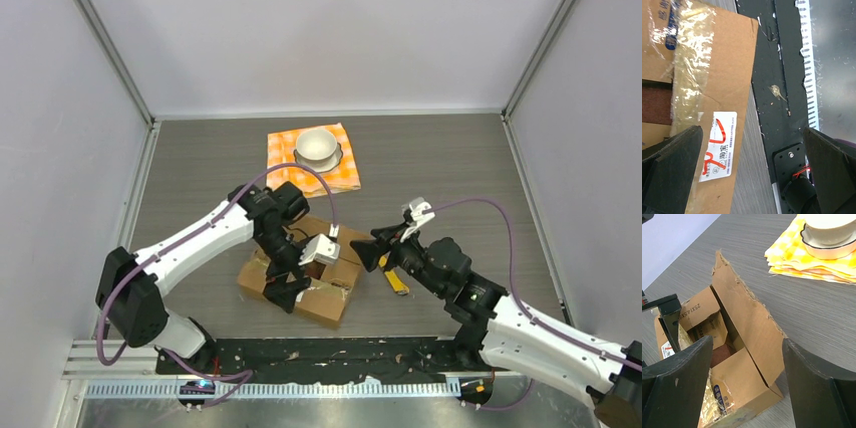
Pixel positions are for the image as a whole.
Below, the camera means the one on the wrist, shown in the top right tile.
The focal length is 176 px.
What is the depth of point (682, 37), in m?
0.14
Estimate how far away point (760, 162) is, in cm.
32.8
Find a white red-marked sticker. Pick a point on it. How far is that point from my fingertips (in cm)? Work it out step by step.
Where the fingertips would meet: pixel (752, 129), depth ≈ 14.9 cm
White red-marked sticker: pixel (718, 147), depth ≈ 18.1 cm
Ahead = object depth − fingertip depth = 18.1 − 14.9 = 3.2 cm
Right of the fingertips ≈ -3.6 cm
Down from the fingertips ≈ 2.3 cm
Total distance = √(ahead² + right² + down²) = √(3.2² + (-3.6)² + 2.3²) = 5.3 cm
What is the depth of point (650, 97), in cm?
18.1
